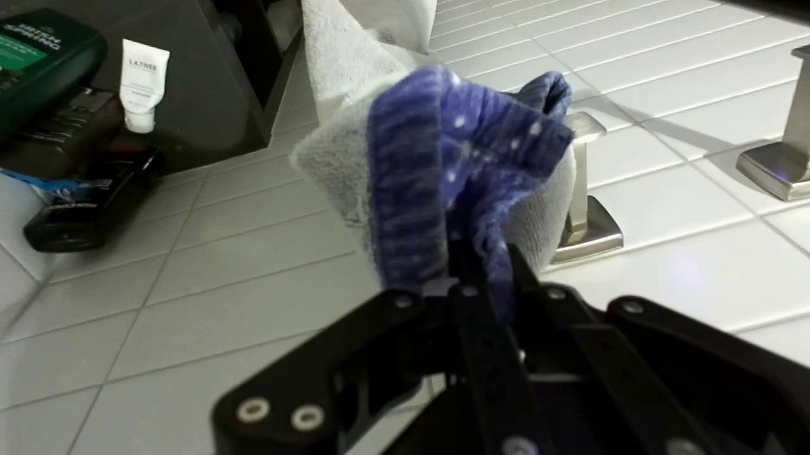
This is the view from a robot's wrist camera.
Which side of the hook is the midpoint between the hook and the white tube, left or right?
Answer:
left
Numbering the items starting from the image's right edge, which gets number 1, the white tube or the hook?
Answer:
the hook
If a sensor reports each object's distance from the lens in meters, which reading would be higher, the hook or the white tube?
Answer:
the white tube
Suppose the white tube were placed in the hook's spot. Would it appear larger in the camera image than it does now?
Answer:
yes
